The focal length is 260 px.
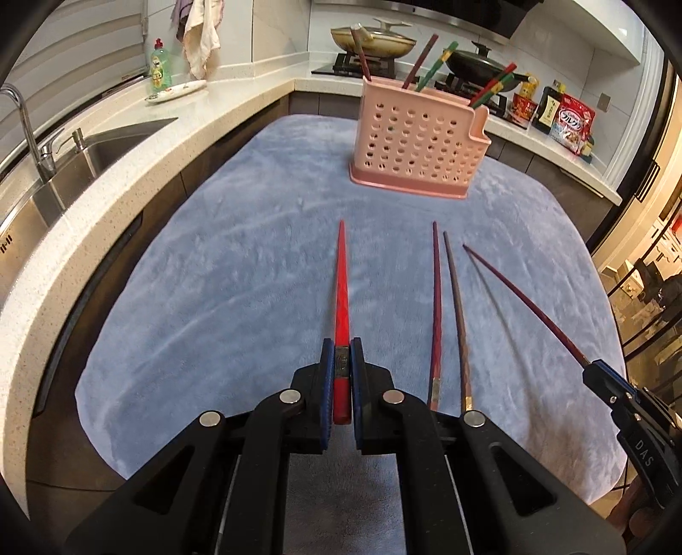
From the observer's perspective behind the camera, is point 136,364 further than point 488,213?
No

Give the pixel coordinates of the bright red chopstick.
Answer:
[342, 295]

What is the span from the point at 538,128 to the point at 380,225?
1.090 m

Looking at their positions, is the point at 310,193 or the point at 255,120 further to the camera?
the point at 255,120

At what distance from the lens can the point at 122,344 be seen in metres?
0.173

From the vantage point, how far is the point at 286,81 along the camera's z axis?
56.7cm

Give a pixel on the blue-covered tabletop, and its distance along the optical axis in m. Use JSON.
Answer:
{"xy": [222, 278], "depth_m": 0.231}

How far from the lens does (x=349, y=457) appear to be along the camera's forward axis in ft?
0.509

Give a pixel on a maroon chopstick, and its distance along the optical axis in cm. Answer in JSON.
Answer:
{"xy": [436, 308], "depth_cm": 23.8}

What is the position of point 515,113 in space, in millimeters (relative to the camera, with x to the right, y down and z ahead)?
(795, -749, 831)

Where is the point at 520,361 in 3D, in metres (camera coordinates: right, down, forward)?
(0.181, 0.086, 0.212)

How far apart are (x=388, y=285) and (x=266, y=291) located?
11.4 centimetres

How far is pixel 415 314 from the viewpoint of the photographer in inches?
9.19

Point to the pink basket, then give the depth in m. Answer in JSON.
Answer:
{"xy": [417, 150], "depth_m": 0.302}

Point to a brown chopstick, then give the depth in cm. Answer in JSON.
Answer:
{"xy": [458, 312], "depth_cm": 23.6}

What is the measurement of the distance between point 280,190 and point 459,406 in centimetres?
31.4

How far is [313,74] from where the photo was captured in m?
0.653

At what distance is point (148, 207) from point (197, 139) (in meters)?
0.136

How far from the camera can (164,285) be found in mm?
218

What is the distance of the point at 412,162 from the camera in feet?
1.053

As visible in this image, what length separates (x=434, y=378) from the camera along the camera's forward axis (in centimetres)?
19.4

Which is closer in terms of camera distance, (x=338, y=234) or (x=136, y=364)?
(x=136, y=364)
